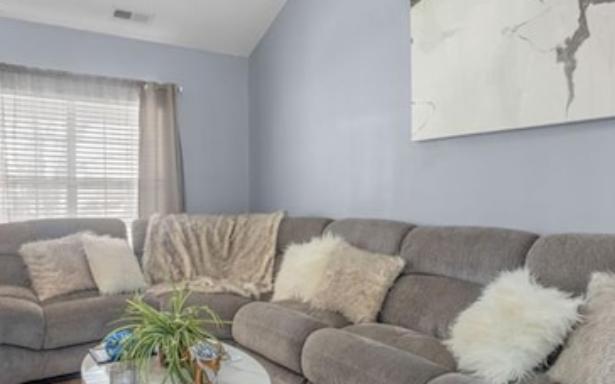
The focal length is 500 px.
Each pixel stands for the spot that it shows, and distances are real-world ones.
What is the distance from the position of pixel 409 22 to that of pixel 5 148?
2918 millimetres

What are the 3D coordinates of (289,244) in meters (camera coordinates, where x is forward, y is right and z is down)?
(3.53, -0.13, 0.37)

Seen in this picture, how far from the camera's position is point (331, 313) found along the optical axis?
8.86 feet

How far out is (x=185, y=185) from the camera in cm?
431

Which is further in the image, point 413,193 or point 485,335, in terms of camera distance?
point 413,193

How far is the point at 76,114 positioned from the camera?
3.82 metres

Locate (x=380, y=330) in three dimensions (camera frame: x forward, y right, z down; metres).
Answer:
(2.44, 0.35, 0.68)

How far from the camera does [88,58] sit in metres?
3.88

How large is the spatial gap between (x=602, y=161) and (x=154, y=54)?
339 cm

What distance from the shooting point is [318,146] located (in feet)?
12.6

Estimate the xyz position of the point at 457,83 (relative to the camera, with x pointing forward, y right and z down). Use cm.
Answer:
(277, 80, -58)

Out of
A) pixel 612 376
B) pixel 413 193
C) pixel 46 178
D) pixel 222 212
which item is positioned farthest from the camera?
pixel 222 212

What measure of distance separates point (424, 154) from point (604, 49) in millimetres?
1061

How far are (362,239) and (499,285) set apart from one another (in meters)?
1.04

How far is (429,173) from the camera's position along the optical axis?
2.99m

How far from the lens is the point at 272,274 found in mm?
3474

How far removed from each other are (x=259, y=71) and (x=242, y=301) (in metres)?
2.31

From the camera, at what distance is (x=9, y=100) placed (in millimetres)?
3523

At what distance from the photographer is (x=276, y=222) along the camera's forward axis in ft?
12.1

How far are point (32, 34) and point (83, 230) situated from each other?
1.52 m

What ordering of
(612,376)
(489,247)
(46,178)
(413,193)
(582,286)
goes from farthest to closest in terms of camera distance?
(46,178) > (413,193) > (489,247) > (582,286) > (612,376)

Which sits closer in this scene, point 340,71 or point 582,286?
point 582,286

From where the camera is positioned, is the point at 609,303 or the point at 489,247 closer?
the point at 609,303
